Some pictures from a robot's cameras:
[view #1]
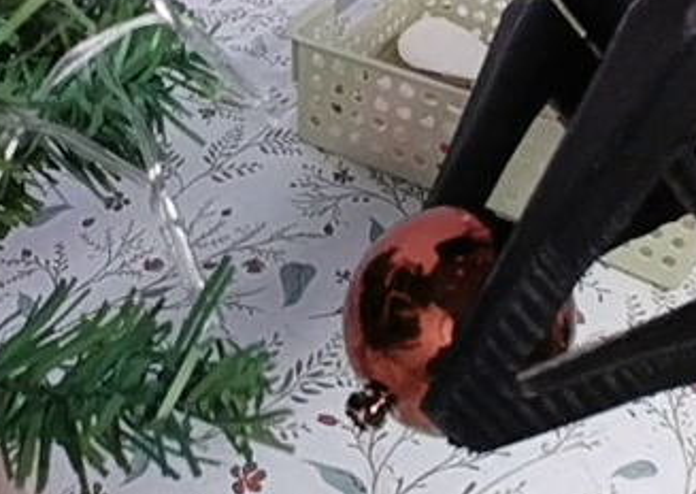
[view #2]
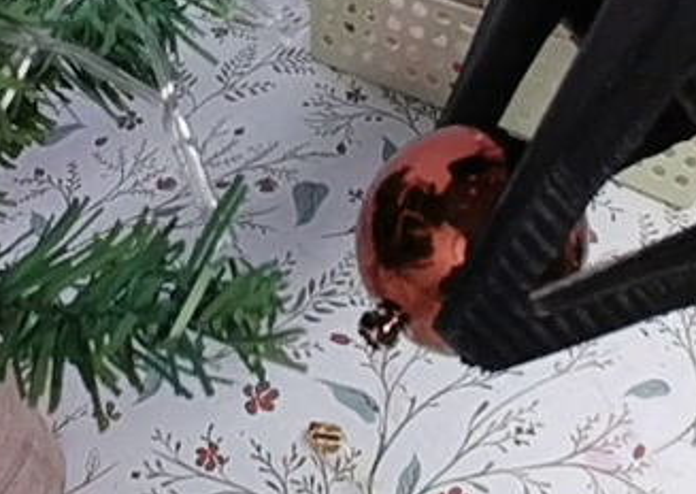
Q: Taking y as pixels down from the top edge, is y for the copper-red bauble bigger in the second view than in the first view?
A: no
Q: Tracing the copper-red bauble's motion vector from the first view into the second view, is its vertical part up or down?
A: up
